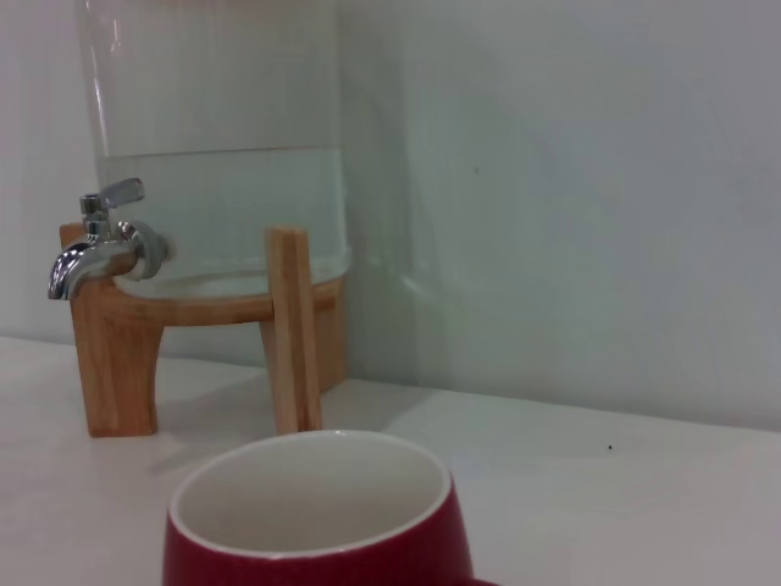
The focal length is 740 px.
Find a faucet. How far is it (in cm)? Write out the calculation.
Position in the image: (99, 244)
Edge pixels: (87, 195), (109, 274)
Size in pixels = √((109 - 87)² + (274 - 195)²) = 82 px
True size ≈ 4.3 cm
Distance = focal length · true size / size in pixels = 740 · 4.3 / 82 = 38.8 cm
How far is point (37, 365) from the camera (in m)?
0.716
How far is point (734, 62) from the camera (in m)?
0.431
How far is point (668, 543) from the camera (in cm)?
35.5
